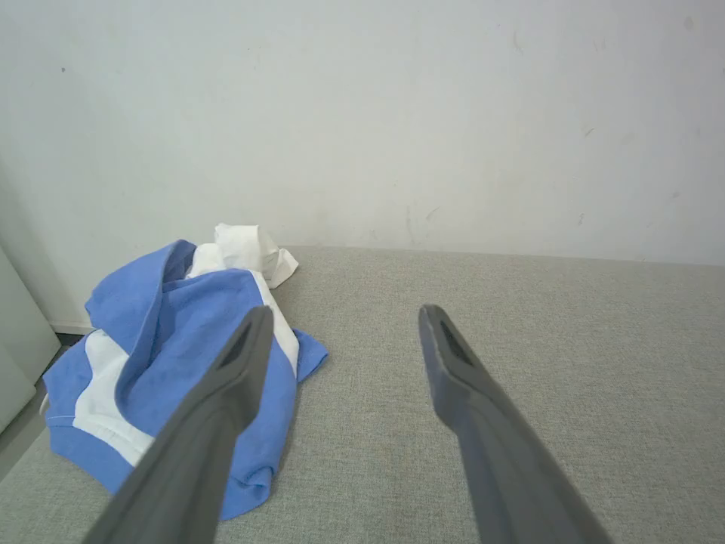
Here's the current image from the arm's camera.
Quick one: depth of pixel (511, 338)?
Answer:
Approximately 0.312 m
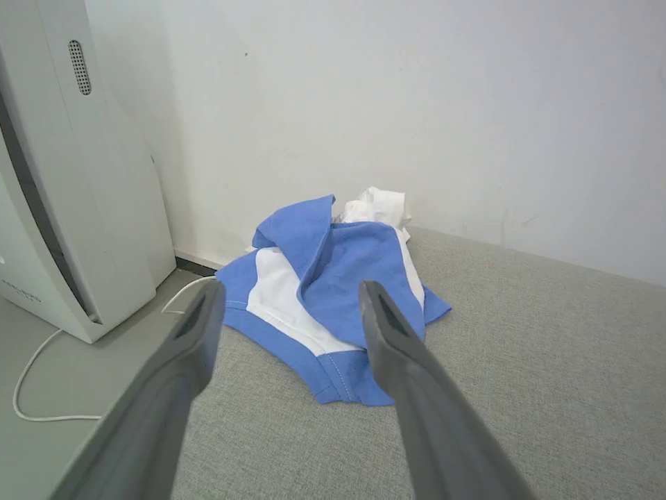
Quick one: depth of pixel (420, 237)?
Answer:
Approximately 0.482 m
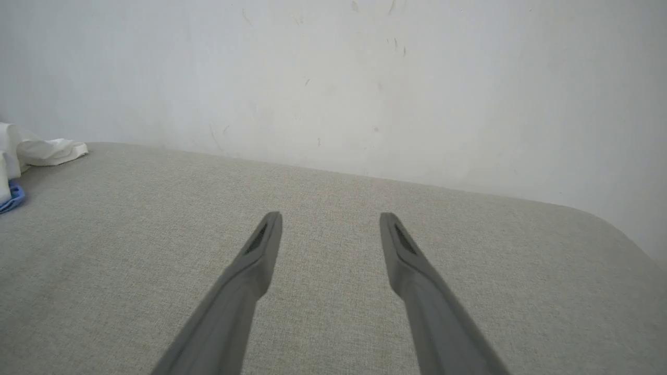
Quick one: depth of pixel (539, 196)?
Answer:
Approximately 0.580 m
